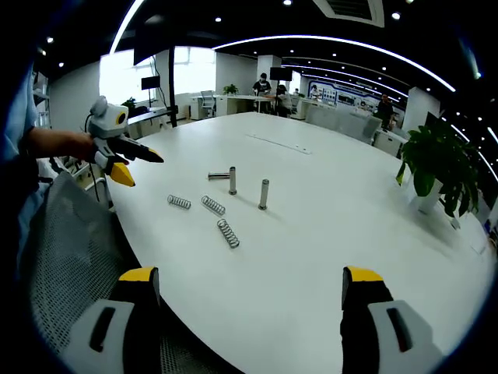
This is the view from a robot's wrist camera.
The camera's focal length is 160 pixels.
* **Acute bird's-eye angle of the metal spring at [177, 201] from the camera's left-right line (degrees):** 18 degrees
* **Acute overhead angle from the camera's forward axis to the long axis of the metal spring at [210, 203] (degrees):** 54 degrees
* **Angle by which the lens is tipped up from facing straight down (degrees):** 56 degrees
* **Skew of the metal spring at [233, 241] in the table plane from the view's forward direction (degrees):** 33 degrees
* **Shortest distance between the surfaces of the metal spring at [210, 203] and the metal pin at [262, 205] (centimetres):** 6.3 centimeters
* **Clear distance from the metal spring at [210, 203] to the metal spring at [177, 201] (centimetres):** 2.3 centimeters
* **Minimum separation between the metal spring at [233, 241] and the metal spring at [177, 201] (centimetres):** 7.3 centimeters
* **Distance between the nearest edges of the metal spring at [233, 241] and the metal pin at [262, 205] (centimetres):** 7.5 centimeters
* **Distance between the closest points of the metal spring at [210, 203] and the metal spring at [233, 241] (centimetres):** 2.6 centimeters
